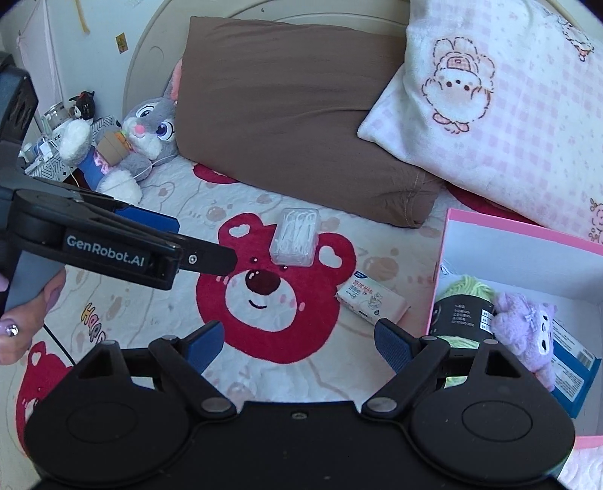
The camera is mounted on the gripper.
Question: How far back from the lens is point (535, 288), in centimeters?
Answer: 26.4 cm

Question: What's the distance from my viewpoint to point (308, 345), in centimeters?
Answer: 31.5 cm

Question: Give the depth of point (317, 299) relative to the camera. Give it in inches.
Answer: 13.8 in

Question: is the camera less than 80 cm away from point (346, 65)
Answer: yes

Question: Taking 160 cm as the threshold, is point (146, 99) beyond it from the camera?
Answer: no

